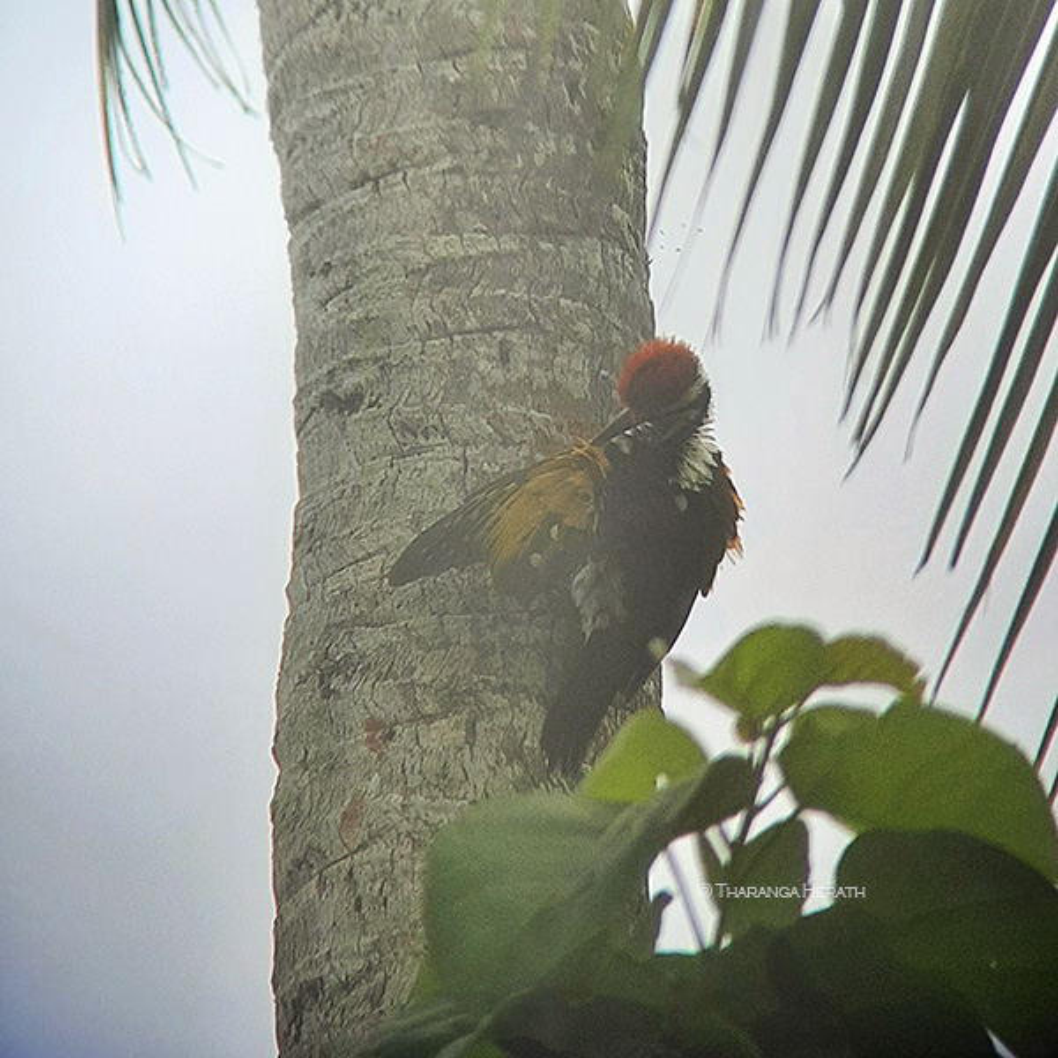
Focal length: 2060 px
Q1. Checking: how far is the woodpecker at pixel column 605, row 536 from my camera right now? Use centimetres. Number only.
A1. 101.8

